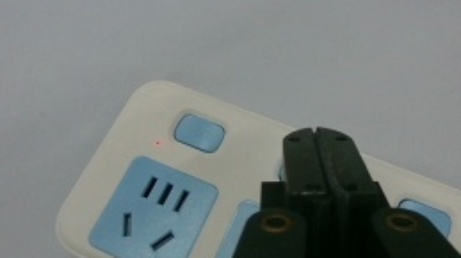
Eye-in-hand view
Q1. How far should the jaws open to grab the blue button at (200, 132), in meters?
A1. Close to 0.011 meters.

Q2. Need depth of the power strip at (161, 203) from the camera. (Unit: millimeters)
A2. Around 133 millimeters.

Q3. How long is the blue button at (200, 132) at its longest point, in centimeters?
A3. Best guess, 1.7 centimeters.

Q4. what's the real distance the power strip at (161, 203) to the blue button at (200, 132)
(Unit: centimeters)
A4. Around 2.9 centimeters, point to point.

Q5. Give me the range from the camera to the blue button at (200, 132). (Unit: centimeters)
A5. It's roughly 14.3 centimeters from the lens.

